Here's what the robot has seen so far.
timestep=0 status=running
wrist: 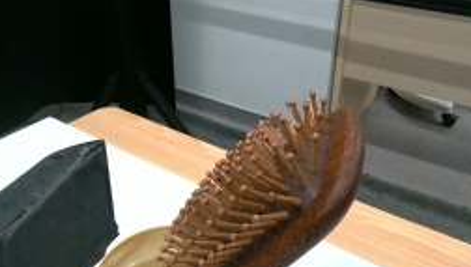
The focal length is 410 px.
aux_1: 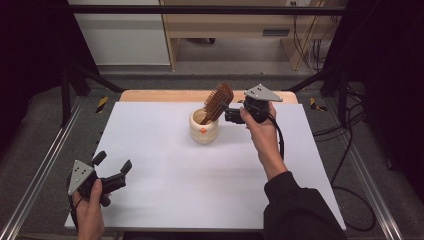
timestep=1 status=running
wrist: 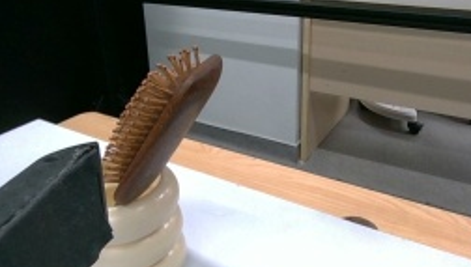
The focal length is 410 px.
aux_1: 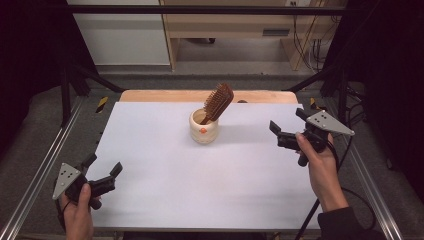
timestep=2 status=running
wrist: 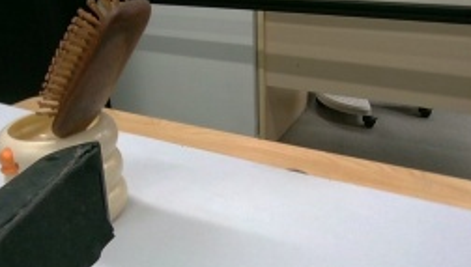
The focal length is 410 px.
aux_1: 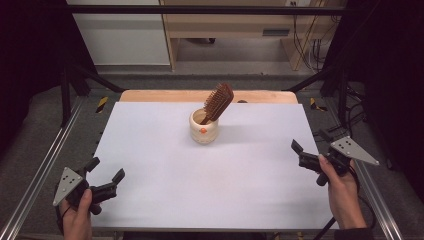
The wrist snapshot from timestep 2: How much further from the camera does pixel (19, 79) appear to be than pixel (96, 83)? 1.3m
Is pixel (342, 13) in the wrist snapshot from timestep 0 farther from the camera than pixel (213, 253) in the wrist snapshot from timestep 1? yes
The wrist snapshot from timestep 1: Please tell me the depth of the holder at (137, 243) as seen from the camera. 0.3m
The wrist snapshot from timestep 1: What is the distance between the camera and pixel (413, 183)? 1.5m
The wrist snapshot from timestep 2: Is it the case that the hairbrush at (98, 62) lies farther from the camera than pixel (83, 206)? yes
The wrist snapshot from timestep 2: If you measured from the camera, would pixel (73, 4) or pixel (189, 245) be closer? pixel (189, 245)
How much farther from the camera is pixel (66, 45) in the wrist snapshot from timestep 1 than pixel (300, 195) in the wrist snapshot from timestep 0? 1.5m
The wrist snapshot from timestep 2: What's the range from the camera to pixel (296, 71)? 1.6m
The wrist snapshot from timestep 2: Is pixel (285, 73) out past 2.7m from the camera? no
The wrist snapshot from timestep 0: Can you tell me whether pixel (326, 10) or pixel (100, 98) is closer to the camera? pixel (326, 10)
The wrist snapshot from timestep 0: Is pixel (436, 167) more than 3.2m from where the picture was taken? no
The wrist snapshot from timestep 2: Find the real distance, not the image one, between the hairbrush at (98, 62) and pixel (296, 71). 1.3m
